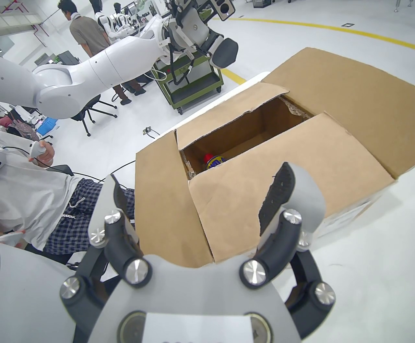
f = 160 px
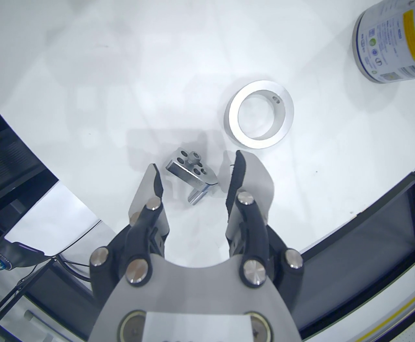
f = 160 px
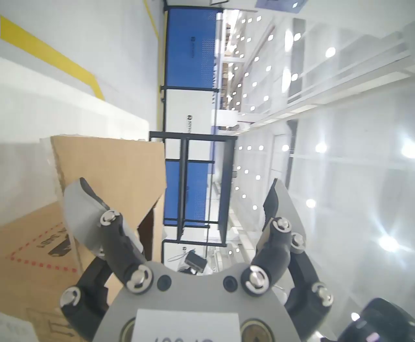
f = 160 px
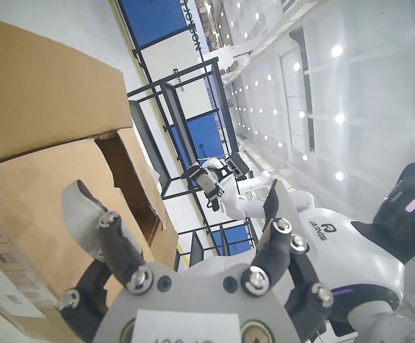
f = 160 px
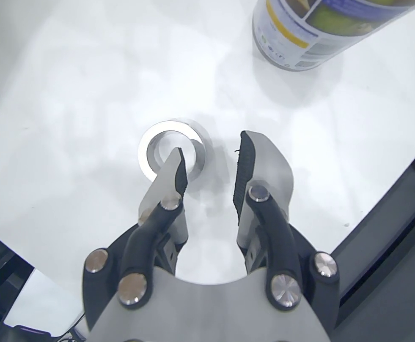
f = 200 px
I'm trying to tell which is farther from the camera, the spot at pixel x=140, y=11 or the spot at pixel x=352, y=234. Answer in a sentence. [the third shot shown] Checking the spot at pixel x=140, y=11 against the spot at pixel x=352, y=234, the farther from the camera turns out to be the spot at pixel x=352, y=234.
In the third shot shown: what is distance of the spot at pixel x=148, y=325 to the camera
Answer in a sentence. The distance from the camera to the spot at pixel x=148, y=325 is 4.5cm.
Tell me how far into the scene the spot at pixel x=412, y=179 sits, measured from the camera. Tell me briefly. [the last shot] The camera depth at the spot at pixel x=412, y=179 is 64.9cm.
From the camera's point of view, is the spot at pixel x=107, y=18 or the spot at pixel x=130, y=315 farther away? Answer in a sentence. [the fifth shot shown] As for the spot at pixel x=130, y=315 and the spot at pixel x=107, y=18, the farther away is the spot at pixel x=107, y=18.
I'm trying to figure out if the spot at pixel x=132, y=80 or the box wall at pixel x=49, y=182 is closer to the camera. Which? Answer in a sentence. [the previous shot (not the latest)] Between the spot at pixel x=132, y=80 and the box wall at pixel x=49, y=182, the one that comes first in depth is the box wall at pixel x=49, y=182.
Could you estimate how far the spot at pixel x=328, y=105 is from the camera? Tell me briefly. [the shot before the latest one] The depth of the spot at pixel x=328, y=105 is 369.1cm.
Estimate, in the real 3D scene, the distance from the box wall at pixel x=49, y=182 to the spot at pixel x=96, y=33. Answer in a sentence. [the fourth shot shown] As the crow flies, the box wall at pixel x=49, y=182 to the spot at pixel x=96, y=33 is 239.6cm.
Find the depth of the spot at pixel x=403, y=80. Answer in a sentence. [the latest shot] Along the camera's viewing axis, the spot at pixel x=403, y=80 is 13.1cm out.
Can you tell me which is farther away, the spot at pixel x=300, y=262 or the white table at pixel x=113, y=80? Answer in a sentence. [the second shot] For the spot at pixel x=300, y=262 versus the white table at pixel x=113, y=80, the deeper object is the white table at pixel x=113, y=80.
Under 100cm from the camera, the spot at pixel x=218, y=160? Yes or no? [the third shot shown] No.
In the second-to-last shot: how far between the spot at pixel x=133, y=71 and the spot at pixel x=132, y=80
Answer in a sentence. The spot at pixel x=133, y=71 and the spot at pixel x=132, y=80 are 23.2cm apart.
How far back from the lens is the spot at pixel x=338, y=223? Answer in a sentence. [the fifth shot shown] The distance between the lens and the spot at pixel x=338, y=223 is 16.1cm.
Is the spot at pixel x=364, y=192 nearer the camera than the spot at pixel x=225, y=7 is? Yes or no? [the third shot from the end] No.
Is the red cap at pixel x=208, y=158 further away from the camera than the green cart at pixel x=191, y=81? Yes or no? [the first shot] No.
